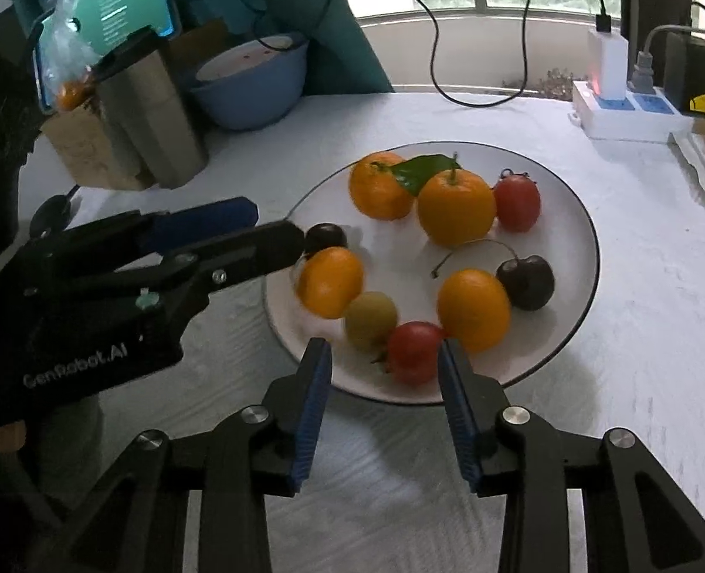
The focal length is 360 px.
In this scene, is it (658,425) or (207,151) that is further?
(207,151)

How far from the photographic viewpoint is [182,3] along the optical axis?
1.187ft

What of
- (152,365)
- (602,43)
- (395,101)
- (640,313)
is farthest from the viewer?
(395,101)

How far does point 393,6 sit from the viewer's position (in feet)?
4.76

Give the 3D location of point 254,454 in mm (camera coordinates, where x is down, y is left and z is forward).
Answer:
(38, 22, 73)

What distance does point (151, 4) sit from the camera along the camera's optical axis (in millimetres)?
327

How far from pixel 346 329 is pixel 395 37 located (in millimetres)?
1846

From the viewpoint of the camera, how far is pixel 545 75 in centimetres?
128.4

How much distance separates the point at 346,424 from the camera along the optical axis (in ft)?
0.53

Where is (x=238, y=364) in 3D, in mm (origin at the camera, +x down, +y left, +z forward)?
(45, 66, 198)

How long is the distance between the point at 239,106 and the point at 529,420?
1.257ft

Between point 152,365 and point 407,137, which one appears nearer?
point 152,365

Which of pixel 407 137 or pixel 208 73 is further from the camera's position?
pixel 208 73

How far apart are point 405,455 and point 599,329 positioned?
0.11m

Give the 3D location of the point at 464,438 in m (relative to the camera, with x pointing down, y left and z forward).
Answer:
(0.038, -0.027, 0.081)

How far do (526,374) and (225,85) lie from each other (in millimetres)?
355

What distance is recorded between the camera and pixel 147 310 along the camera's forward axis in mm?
78

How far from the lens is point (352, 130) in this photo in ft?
1.06

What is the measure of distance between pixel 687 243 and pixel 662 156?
9.9cm

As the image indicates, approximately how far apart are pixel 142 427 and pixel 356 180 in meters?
0.21

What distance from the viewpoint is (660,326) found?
13.3 cm

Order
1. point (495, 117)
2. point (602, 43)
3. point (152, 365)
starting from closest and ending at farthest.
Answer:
point (152, 365), point (602, 43), point (495, 117)

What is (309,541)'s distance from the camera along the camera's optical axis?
0.430ft
